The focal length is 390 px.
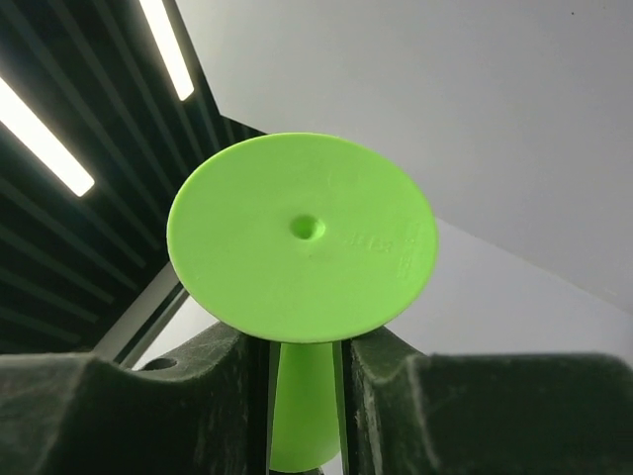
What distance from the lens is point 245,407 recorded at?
9.2 centimetres

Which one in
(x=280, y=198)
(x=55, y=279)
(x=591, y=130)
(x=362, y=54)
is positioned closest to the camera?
(x=280, y=198)

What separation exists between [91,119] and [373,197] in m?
2.330

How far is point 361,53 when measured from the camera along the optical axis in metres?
0.668

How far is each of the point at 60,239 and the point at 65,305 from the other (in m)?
0.458

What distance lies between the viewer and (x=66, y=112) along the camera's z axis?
1883 mm

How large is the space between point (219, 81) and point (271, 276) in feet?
3.332

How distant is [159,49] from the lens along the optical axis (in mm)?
2062

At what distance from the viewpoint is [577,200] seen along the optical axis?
0.683m

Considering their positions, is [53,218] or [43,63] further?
[53,218]

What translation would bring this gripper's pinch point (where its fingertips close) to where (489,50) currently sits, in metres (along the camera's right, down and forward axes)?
(0.247, -0.289, 0.396)

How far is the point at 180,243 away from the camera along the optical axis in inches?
3.86

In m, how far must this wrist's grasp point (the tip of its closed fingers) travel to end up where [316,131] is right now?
0.837

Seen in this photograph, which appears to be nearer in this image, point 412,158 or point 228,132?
point 412,158

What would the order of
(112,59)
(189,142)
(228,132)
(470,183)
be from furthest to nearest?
(228,132)
(189,142)
(112,59)
(470,183)

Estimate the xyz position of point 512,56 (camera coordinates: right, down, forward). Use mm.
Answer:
(270, -256, 535)

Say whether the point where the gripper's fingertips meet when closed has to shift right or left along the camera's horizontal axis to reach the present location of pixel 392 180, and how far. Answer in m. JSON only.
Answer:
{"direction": "right", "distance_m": 0.027}

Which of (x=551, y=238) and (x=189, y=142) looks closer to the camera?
(x=551, y=238)

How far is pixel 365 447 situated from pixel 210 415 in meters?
0.027

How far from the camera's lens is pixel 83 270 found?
7.617ft

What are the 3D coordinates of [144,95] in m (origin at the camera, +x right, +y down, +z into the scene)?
(-0.999, -0.828, 2.199)

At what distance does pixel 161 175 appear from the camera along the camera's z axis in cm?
252.3

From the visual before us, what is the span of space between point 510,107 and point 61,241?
2.312m

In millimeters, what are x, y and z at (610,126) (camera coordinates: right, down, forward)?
(413, -162, 543)

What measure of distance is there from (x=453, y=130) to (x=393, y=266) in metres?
0.679

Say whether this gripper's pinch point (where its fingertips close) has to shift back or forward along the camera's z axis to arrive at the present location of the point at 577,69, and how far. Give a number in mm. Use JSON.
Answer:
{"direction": "forward", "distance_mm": 356}

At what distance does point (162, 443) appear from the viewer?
0.174 feet
